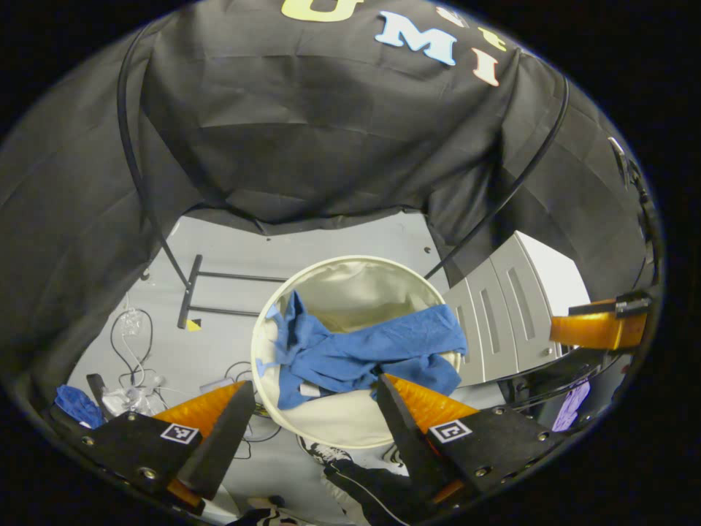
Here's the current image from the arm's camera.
Between point (231, 186) and point (355, 306), the one that lies farther from the camera is point (231, 186).
Along the camera's viewing axis, point (303, 157) is 878mm out.
The distance from the camera to point (394, 227) comes out to 1308mm.
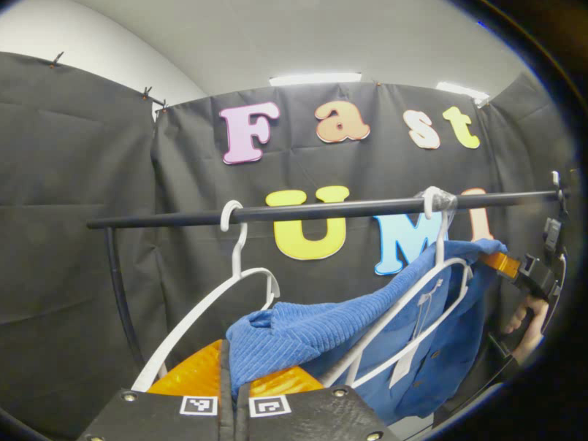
Between the rail near (320, 209) and point (47, 183), the one that lies farther from the camera is point (47, 183).
Along the camera's viewing axis, point (169, 161) is 945mm out.
The distance from the camera to point (39, 219) comes out to 386mm.
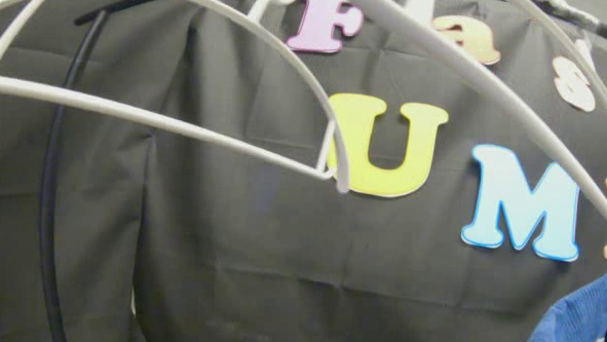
Between point (371, 182) and point (215, 22), the one that lies farther from the camera is point (215, 22).
Along the camera's viewing axis, point (271, 26) is 1013mm out.
The distance from the camera to point (75, 241) comes out to 681mm.
